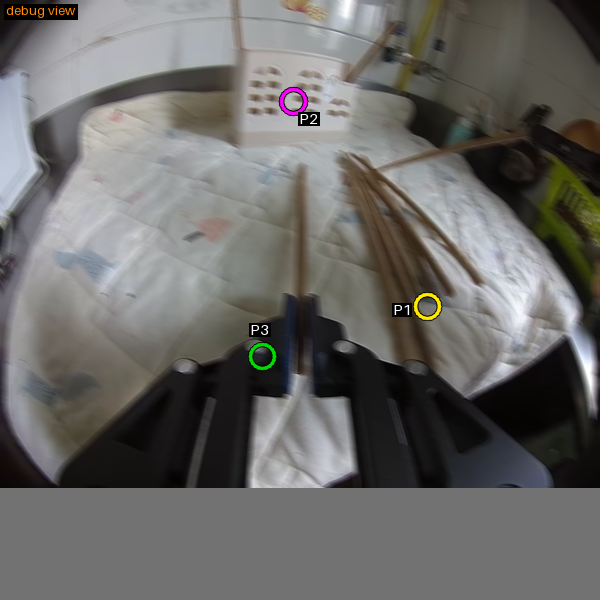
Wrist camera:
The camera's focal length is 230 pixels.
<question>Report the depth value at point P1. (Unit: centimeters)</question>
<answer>15.5 centimetres.</answer>
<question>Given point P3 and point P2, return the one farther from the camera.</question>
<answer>Point P2.</answer>
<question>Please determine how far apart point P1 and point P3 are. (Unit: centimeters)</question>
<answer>13.9 centimetres.</answer>
